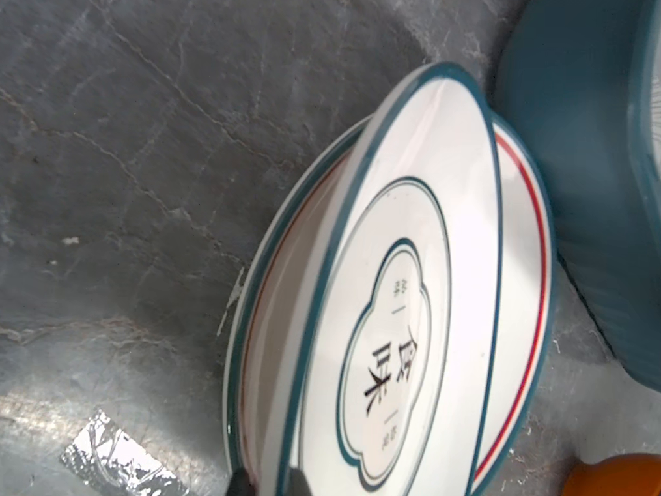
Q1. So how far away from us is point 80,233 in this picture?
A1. 12.3 cm

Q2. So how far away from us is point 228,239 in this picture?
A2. 15.5 cm

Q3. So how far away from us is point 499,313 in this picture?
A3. 23.9 cm

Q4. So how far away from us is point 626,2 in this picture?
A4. 17.3 cm

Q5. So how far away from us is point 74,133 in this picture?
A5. 11.8 cm

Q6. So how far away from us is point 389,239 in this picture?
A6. 15.8 cm

